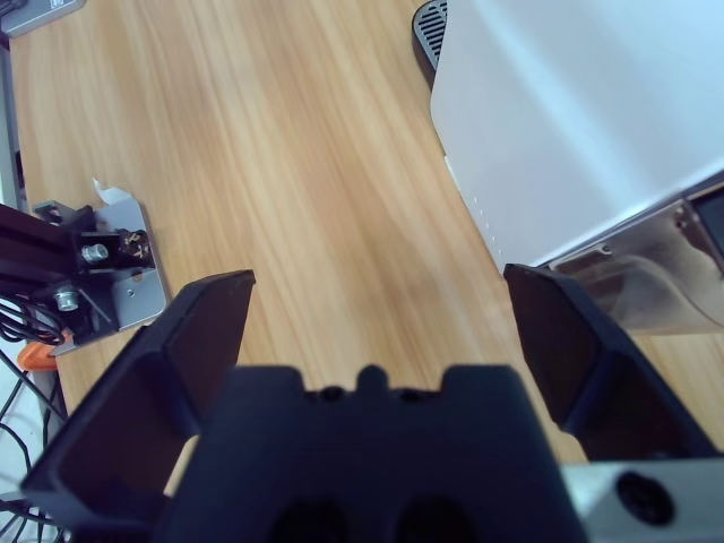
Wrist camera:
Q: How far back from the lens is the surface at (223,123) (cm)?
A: Its depth is about 31.6 cm.
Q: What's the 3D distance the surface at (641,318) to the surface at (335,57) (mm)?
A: approx 336 mm
